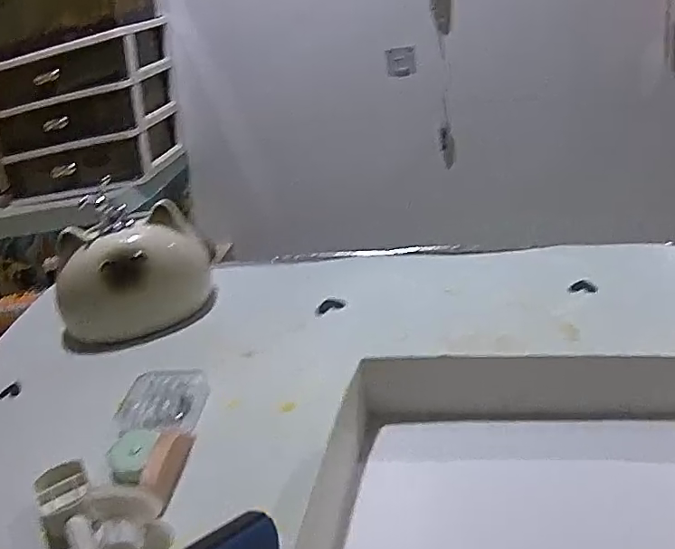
Input: camera to the spot at x=242, y=330 distance pls
(in centimetres) Format: JSON
Output: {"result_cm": 66.3}
Input: For this image, determine the depth of the spot at x=188, y=532. (in centimetres) Format: JSON
Output: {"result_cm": 42.9}
Input: depth check: the spot at x=591, y=275 vs the spot at x=400, y=511, which is farther
Format: JSON
Output: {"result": "spot at x=591, y=275"}
Input: In this picture, how far from the camera is the spot at x=495, y=432 (centimetres)? Format: JSON
Output: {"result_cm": 46.6}
Input: How far apart, point to point, are the spot at x=188, y=532 and the spot at x=400, y=511 (centimetres)? Format: JSON
Output: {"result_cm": 14.7}
